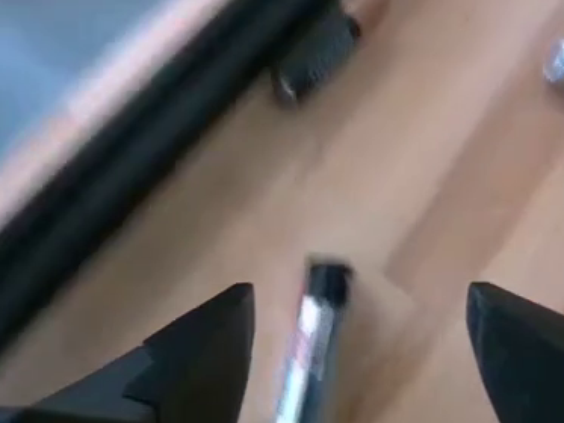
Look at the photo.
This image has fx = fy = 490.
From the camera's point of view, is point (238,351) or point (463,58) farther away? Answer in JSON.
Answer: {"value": "point (463,58)"}
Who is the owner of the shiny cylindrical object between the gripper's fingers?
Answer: The photo does not indicate who owns that object.
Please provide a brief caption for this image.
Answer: Gripper above small objects on a brown surface
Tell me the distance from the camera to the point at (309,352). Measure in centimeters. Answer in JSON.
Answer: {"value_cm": 13.2}
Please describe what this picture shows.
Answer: The picture is a blurry view of a light brown, wood-like surface with a long black bar running diagonally across it, a small dark cylindrical object beside the bar, and a shiny, black-ended cylindrical object between two black gripper fingers.
